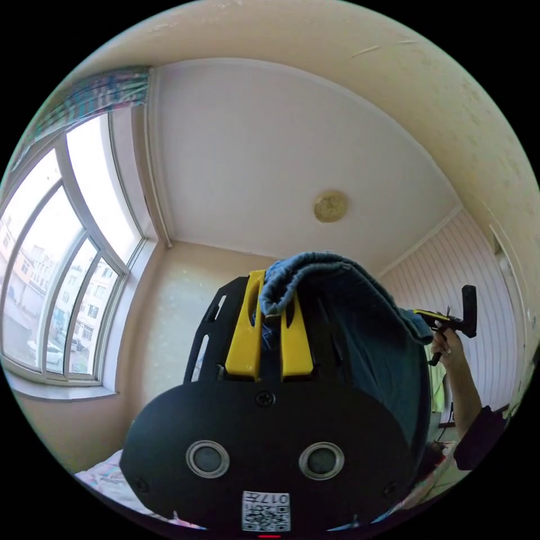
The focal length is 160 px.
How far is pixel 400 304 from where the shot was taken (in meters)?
1.781

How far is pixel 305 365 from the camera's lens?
6.2 cm

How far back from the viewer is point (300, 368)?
0.200ft

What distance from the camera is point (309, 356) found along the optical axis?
6.5cm

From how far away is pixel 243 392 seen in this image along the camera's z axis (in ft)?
0.154

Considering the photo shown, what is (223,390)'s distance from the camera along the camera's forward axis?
4.7 centimetres

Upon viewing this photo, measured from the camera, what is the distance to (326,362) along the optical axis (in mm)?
63

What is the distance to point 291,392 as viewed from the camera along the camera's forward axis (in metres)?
0.047

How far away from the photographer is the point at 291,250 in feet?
6.796
